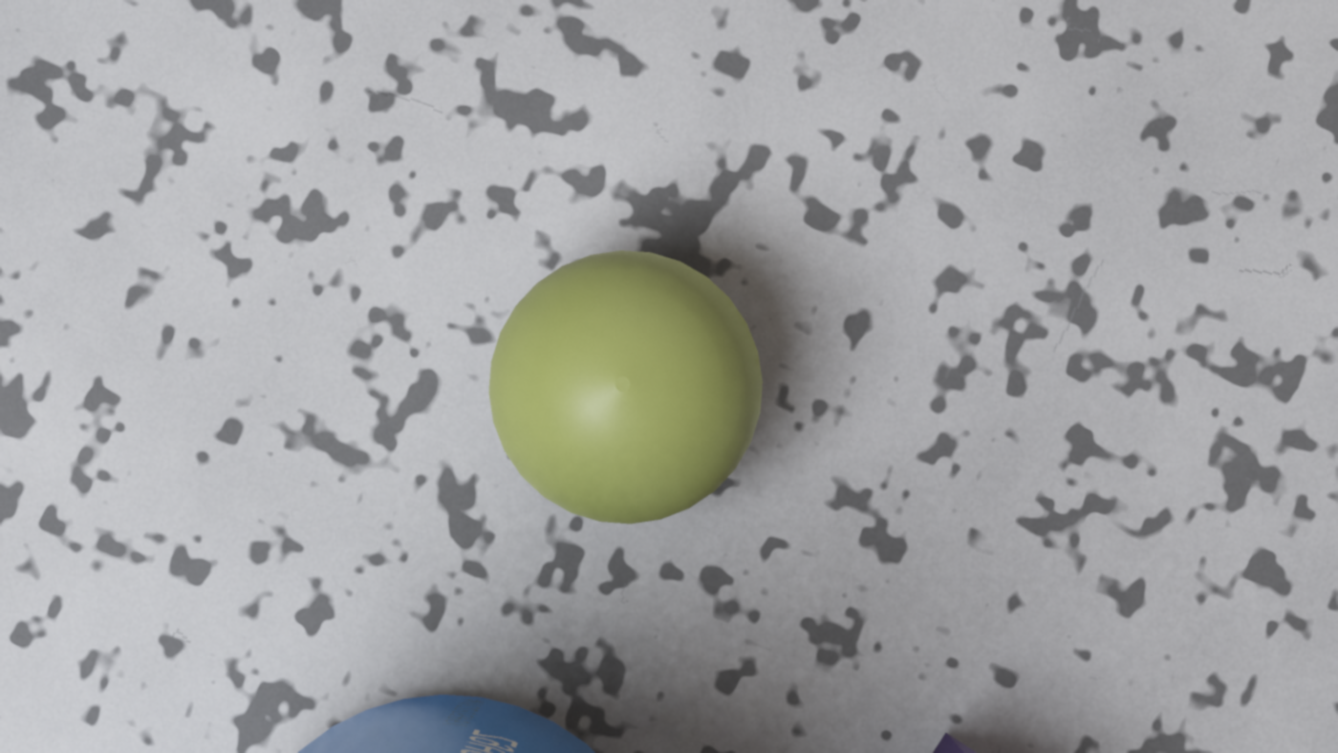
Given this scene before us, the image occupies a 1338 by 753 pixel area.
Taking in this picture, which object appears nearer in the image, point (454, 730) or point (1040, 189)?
point (454, 730)

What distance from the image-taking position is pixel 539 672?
335 millimetres

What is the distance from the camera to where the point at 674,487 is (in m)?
0.30

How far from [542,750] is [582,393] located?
0.05 m

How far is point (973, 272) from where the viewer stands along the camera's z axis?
1.104ft

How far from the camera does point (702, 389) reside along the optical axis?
0.977 feet

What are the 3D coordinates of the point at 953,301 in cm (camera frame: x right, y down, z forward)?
(4.7, -1.2, 33.6)

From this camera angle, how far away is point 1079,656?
0.34 meters

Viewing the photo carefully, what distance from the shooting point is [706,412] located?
0.979 feet

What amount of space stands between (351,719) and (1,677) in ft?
0.20

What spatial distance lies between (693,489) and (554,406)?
0.03 metres

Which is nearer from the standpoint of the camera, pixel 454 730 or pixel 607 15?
pixel 454 730

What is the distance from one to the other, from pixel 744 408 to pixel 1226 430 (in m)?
0.09

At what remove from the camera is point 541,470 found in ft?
0.99

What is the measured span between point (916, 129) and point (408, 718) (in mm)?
125

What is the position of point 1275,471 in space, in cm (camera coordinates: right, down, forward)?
(9.9, 1.6, 33.6)

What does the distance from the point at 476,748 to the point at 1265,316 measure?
0.15m

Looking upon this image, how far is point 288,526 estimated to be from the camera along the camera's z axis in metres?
0.34

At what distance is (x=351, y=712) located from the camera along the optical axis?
335 millimetres

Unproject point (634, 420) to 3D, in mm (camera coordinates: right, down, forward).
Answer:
(-5, 6, 295)
